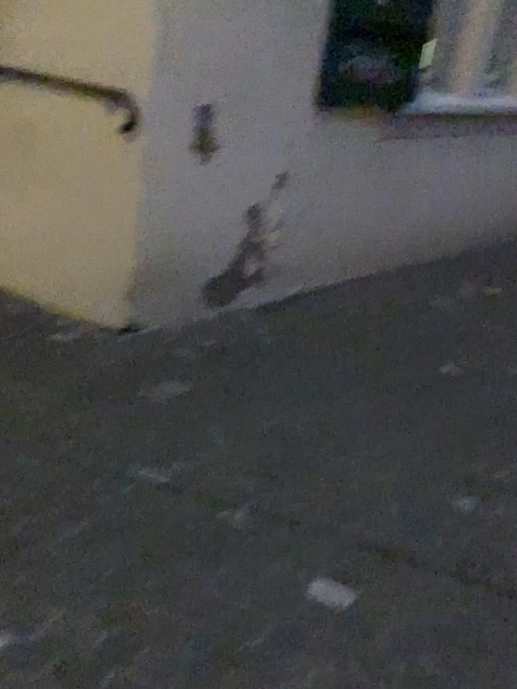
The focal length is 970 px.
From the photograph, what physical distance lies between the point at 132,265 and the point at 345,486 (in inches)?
50.3

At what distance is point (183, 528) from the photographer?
2554mm

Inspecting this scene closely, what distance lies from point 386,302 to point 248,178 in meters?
1.16

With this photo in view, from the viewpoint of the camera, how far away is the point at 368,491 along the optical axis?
297 centimetres

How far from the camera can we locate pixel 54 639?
80.2 inches

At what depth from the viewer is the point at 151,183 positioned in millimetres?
3689

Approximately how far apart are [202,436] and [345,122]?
2151 mm

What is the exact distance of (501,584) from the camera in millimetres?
2594

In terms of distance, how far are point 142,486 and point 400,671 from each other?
3.08 feet

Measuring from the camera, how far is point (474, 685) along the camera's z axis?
2.14 metres

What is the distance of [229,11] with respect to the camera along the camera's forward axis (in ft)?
12.4

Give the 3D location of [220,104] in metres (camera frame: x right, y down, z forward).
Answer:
(-0.14, -0.93, 3.89)

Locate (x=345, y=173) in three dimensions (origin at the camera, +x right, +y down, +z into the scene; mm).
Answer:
(428, -836, 4851)

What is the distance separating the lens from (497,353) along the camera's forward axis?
4544 millimetres

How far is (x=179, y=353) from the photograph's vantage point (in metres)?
3.78

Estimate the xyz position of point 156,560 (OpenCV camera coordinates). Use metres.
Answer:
(-0.25, 0.54, 2.39)

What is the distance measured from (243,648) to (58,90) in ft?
7.69
